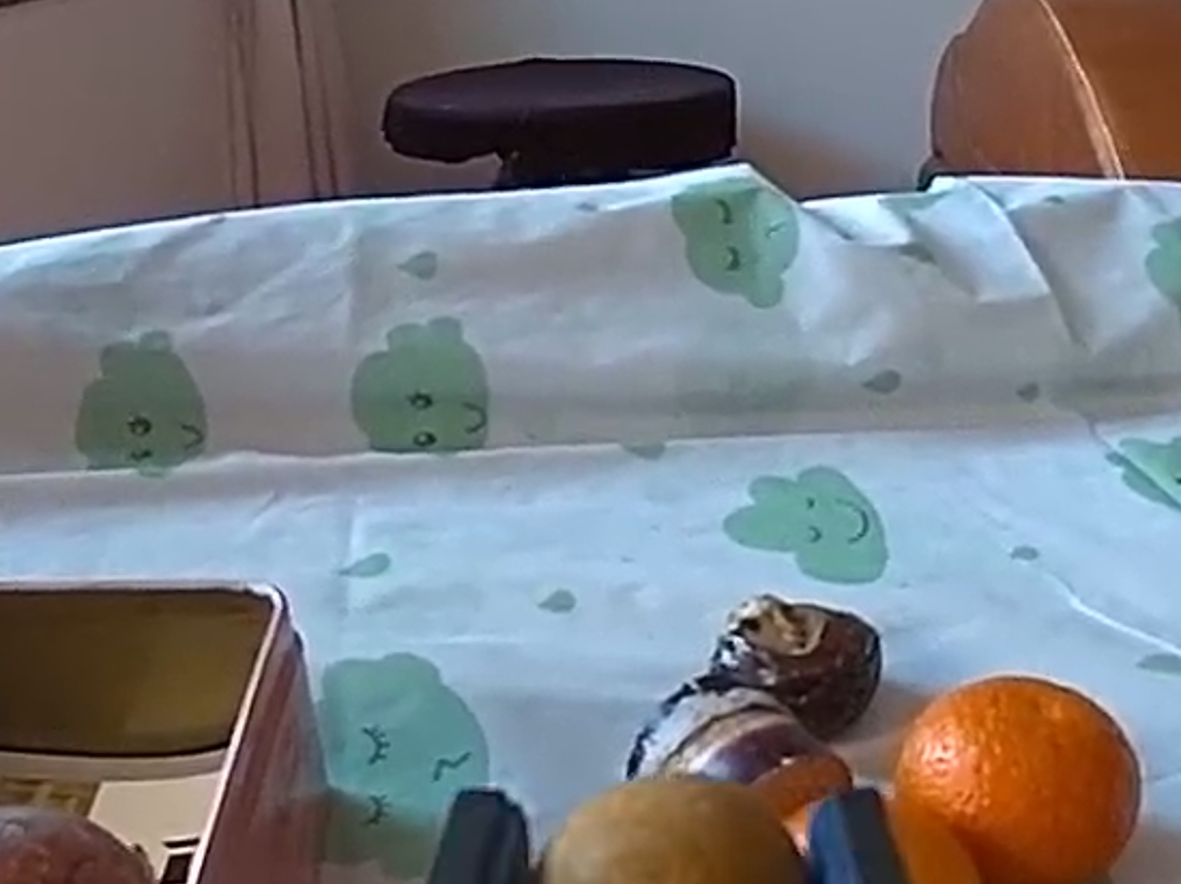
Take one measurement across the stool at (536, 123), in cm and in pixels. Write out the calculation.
True size ≈ 57.6 cm
Endpoints: (383, 123), (735, 123)
Apparent size = 735 − 383 = 352 px
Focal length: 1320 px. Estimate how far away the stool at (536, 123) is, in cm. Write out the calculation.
Distance from the camera = focal length × true size ÷ apparent size = 1320 × 57.6 ÷ 352 = 216.0 cm
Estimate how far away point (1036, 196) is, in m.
0.483
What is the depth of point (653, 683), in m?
0.296
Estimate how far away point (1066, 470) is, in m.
0.399
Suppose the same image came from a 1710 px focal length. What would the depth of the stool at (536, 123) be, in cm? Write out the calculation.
Distance from the camera = focal length × true size ÷ apparent size = 1710 × 57.6 ÷ 352 = 279.8 cm
